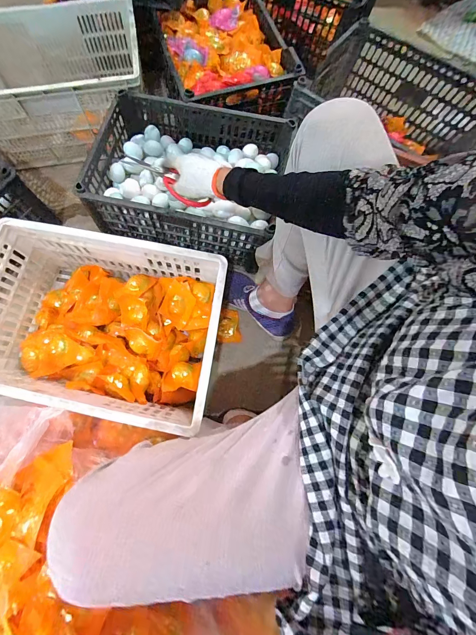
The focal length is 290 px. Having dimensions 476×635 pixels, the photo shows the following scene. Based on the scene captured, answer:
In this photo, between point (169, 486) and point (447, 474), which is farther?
point (169, 486)

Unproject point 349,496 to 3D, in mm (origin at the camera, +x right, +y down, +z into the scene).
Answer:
(108, 176, 370)

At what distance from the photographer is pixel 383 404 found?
0.27 metres

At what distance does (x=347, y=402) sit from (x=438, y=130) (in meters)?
0.88

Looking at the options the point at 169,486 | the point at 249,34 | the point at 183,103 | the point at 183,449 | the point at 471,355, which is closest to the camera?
the point at 471,355

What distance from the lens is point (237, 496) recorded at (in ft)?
1.23

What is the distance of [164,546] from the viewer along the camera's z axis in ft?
1.10

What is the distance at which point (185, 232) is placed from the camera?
65.8 cm

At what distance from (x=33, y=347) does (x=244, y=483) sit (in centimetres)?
52.3

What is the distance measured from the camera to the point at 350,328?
0.43 metres

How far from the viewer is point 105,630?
1.221ft

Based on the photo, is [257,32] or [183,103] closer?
[183,103]

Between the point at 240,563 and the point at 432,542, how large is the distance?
0.660 feet

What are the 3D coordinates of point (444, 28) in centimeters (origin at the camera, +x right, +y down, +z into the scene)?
(70.7, -102.0, 97.8)

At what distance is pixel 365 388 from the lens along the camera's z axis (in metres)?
0.38

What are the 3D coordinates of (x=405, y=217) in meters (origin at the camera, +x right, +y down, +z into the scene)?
(0.159, -0.105, 0.303)

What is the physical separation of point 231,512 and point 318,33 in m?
1.20

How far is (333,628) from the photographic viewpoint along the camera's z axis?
37.2cm

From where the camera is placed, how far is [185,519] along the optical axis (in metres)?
0.35

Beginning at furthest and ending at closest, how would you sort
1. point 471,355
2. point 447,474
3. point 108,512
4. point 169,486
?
point 169,486, point 108,512, point 471,355, point 447,474

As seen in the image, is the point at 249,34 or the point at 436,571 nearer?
the point at 436,571

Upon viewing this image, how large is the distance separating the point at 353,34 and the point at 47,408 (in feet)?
3.61

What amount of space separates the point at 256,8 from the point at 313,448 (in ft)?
3.47
